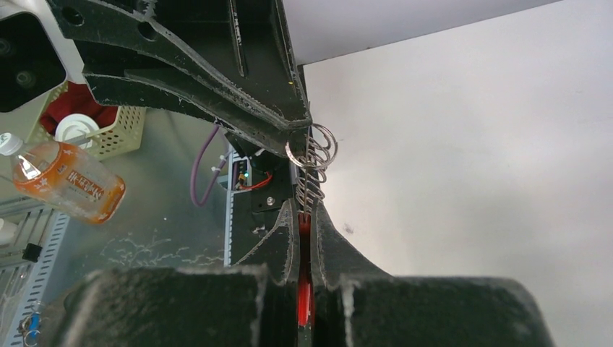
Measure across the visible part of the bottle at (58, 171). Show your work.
True size ≈ 9.7 cm
Edge pixels: (45, 202), (71, 145)
Apparent size = √((71 - 45)² + (202 - 145)²) = 63 px
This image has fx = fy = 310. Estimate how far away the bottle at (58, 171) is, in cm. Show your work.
Distance from the camera = focal length × true size / apparent size = 310 × 9.7 / 63 = 47.7 cm
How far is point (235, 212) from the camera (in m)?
0.527
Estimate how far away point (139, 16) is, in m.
0.128
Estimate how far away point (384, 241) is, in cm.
45.3
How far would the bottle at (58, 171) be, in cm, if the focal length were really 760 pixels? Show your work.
Distance from the camera = focal length × true size / apparent size = 760 × 9.7 / 63 = 117.0 cm
